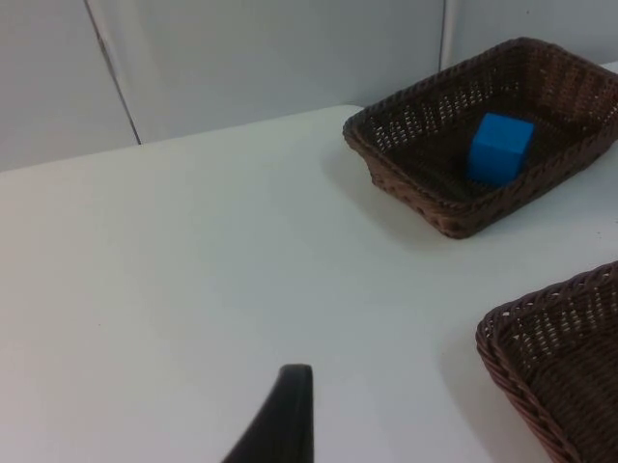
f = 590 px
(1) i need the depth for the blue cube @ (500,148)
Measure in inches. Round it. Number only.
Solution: 23
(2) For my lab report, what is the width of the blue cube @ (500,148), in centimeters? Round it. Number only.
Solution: 5
